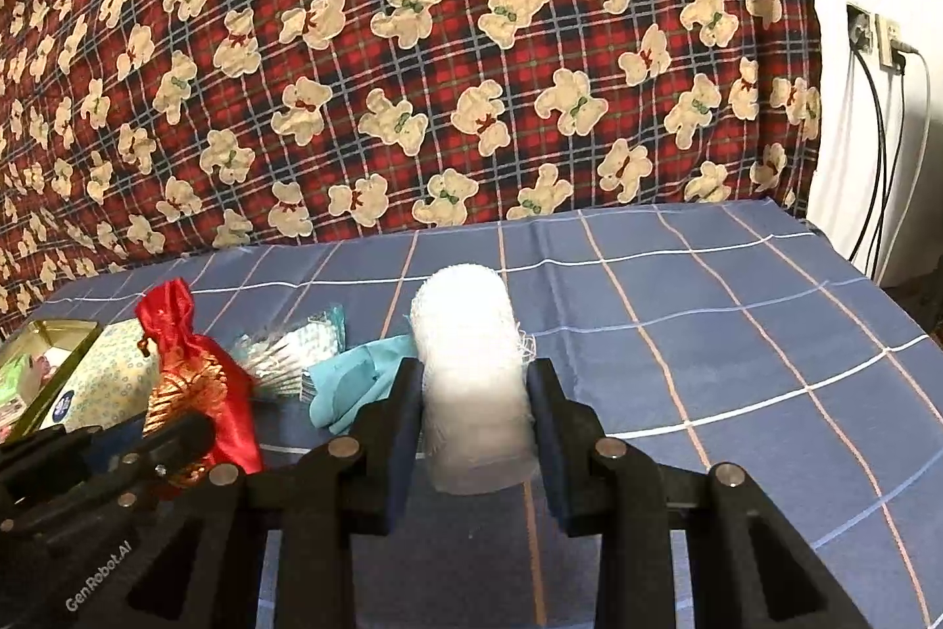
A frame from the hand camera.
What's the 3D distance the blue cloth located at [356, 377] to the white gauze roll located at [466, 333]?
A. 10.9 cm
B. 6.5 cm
A
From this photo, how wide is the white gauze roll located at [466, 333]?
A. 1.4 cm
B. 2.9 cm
B
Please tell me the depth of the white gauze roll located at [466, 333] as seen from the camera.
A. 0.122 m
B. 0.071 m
A
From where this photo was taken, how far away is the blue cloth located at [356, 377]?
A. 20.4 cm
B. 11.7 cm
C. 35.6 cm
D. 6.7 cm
A
